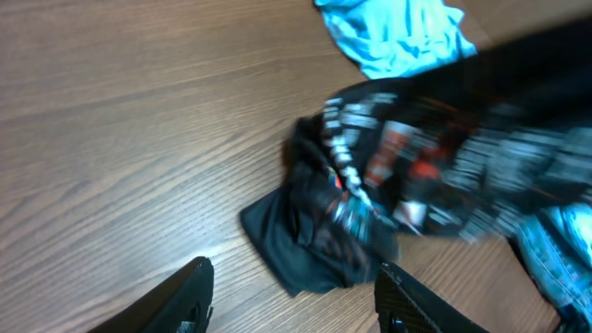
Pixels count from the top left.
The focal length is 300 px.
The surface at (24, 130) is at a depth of 314 mm.
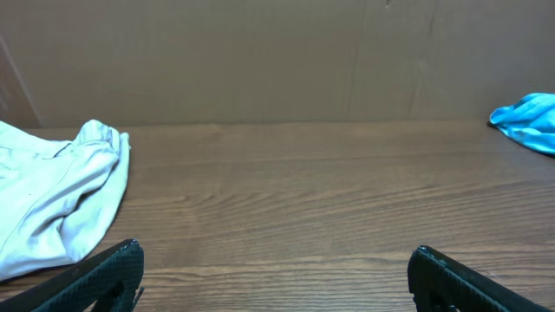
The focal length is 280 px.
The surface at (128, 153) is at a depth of 454 mm.
